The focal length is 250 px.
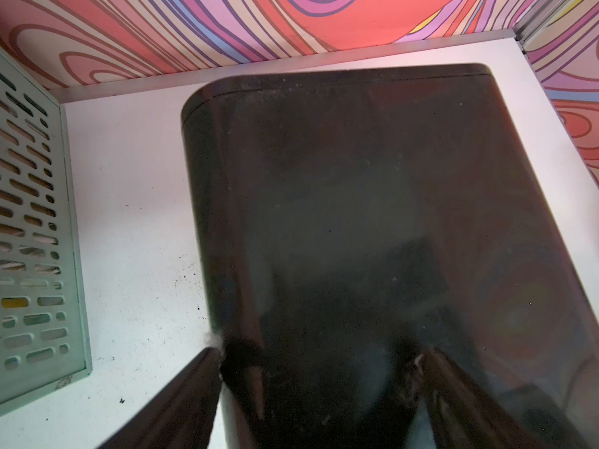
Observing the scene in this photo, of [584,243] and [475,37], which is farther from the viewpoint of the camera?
[475,37]

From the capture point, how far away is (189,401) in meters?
0.077

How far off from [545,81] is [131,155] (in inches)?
28.44

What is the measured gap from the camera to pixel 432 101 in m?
0.128

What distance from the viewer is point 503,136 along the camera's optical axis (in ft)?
0.435

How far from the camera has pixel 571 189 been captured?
362 millimetres

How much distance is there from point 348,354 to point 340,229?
4.3 cm

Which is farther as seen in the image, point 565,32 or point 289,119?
point 565,32

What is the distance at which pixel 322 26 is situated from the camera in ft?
1.121

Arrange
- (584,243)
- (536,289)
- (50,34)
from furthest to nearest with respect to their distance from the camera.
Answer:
(584,243)
(50,34)
(536,289)

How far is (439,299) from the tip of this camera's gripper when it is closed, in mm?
54

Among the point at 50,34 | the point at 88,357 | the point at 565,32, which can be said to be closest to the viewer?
the point at 88,357

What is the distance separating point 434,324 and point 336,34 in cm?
39.6

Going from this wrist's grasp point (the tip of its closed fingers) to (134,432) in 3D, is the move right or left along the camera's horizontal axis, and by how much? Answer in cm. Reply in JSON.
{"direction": "left", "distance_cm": 4.6}

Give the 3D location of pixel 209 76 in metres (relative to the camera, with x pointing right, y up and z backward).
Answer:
(-0.115, 0.180, -0.334)

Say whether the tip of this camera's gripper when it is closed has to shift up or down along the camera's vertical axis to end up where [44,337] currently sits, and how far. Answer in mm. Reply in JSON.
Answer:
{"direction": "down", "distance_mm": 28}

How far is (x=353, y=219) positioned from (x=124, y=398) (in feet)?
0.866

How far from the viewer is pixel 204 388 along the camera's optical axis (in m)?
0.083

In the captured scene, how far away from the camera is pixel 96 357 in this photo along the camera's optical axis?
0.241 metres

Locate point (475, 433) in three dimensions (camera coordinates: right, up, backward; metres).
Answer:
(0.045, -0.050, -0.061)

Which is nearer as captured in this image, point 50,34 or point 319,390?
point 319,390

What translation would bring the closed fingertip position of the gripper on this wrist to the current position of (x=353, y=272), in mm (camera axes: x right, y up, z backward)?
(13, 32, 0)

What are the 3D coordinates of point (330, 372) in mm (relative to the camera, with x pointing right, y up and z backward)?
(11, -47, -86)

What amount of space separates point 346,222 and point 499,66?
1.683 ft

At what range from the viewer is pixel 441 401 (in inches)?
3.07

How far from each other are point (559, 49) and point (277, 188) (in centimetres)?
66.5

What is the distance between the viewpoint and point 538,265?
11.4cm
